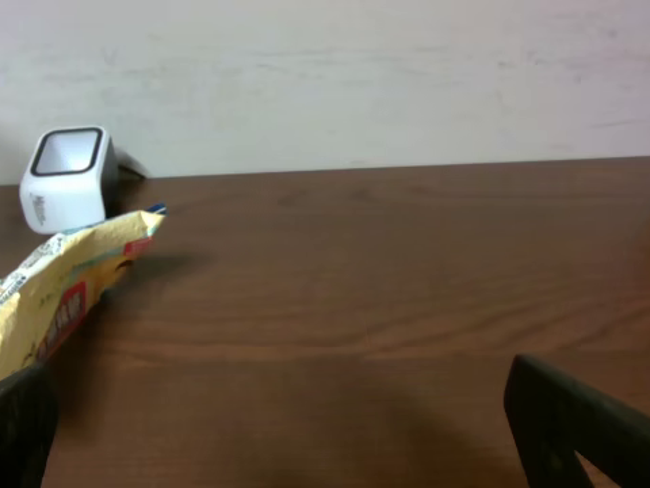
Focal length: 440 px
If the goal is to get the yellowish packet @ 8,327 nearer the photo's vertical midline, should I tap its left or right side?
left

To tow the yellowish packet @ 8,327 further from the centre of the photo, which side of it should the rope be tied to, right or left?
left

